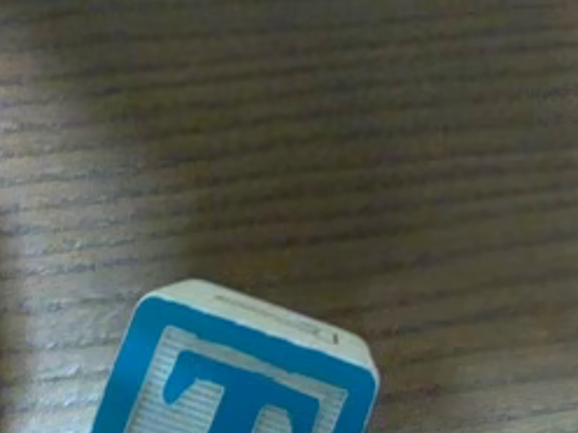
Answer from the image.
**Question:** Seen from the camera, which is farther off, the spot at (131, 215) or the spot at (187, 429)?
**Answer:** The spot at (131, 215).

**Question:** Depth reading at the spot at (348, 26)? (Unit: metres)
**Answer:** About 0.122m.

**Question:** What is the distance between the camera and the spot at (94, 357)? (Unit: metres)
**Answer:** About 0.122m.

